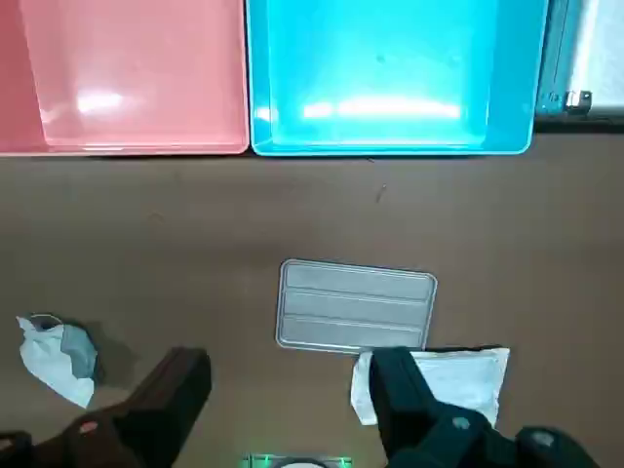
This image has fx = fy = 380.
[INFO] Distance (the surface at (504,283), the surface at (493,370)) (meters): 0.137
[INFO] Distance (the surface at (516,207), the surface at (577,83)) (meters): 0.186
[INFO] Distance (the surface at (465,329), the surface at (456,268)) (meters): 0.103
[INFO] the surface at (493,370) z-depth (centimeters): 57.6
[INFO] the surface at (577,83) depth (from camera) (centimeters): 40.4
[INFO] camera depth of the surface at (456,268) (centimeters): 56.7
